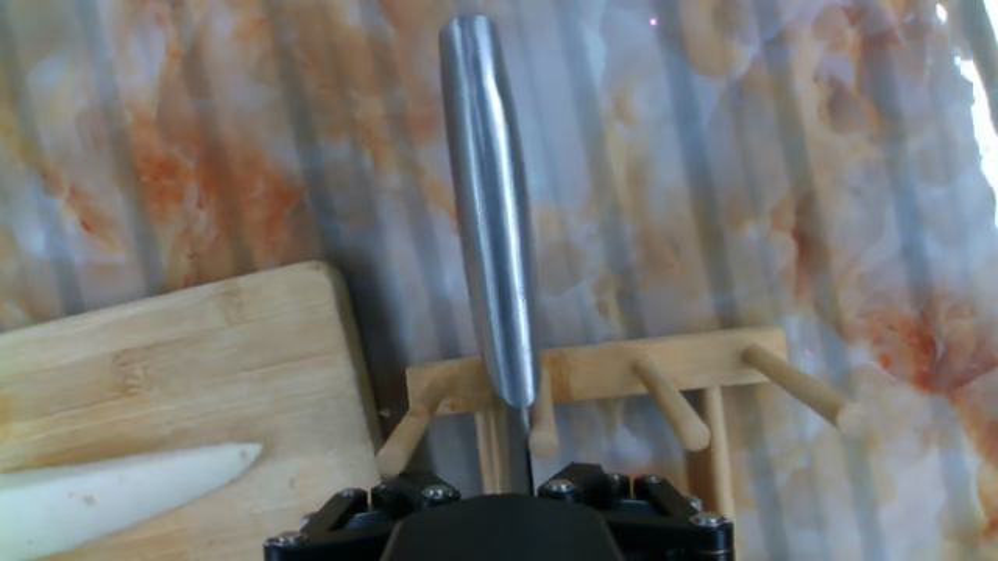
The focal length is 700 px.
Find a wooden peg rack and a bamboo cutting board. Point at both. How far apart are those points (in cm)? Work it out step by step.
Wooden peg rack: at (660, 366), depth ≈ 28.7 cm
Bamboo cutting board: at (220, 363), depth ≈ 29.6 cm
Gap in the image plane ≈ 18.2 cm
Depth gap = 29.6 - 28.7 = 0.9 cm
Distance = √(gap in the image plane² + depth gap²) = √(18.2² + 0.9²) = 18.2 cm
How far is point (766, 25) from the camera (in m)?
0.291
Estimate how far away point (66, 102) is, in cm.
30.9
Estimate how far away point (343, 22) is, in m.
0.300
